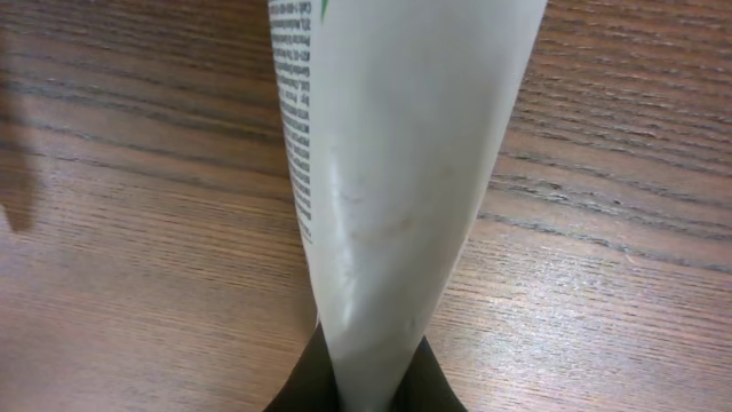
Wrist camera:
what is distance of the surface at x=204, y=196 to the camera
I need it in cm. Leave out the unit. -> 12.3
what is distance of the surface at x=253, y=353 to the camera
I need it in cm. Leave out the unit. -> 15.5
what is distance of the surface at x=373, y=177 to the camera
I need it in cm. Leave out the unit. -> 6.0
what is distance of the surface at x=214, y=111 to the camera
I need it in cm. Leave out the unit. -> 10.9
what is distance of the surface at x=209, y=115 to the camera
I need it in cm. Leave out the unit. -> 10.9
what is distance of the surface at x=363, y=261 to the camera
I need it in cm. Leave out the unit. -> 6.6
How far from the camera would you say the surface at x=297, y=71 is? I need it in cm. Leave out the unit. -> 6.4
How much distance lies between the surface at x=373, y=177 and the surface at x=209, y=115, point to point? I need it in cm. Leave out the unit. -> 7.2
